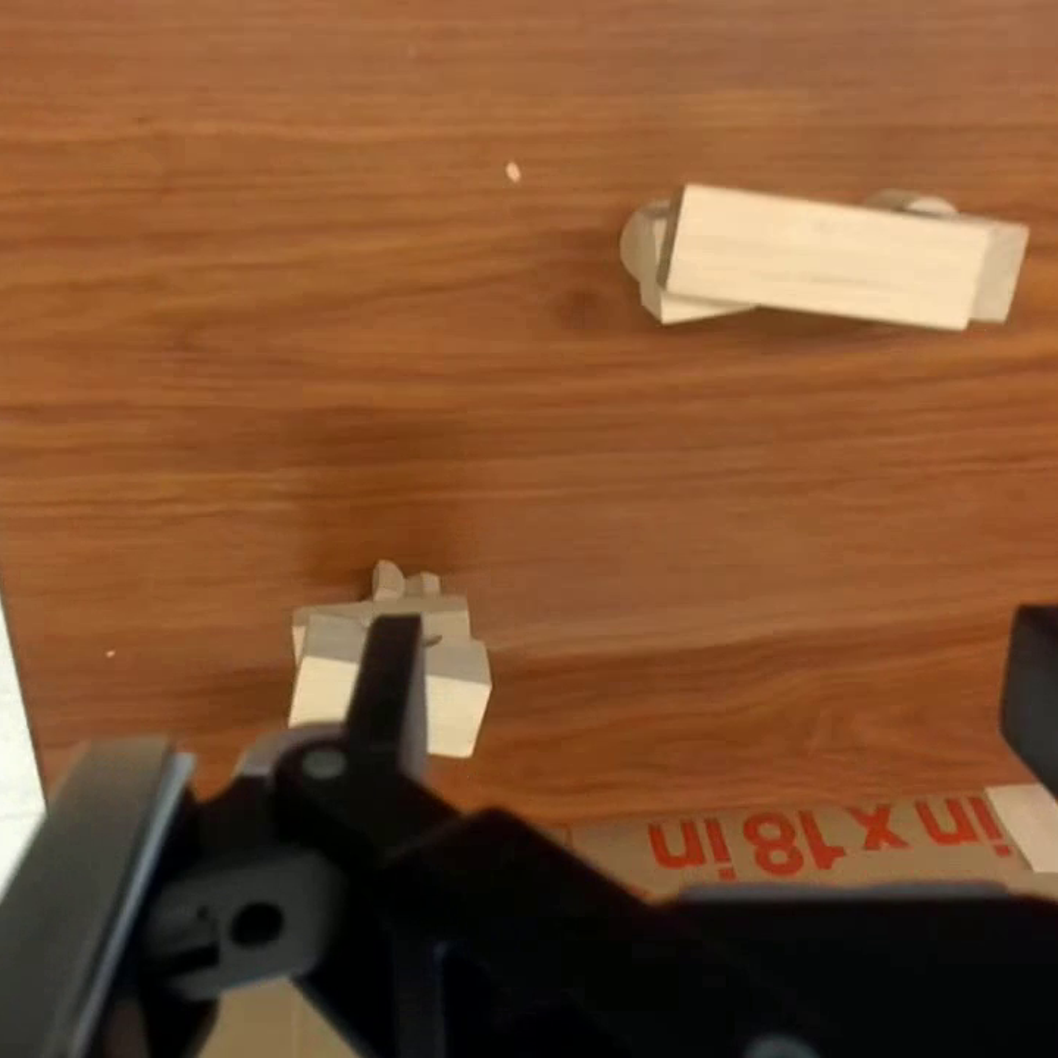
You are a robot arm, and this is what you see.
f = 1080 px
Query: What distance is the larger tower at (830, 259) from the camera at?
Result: 29.5 centimetres.
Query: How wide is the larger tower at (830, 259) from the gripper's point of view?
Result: 3.0 centimetres.
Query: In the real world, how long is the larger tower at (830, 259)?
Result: 12.3 centimetres.
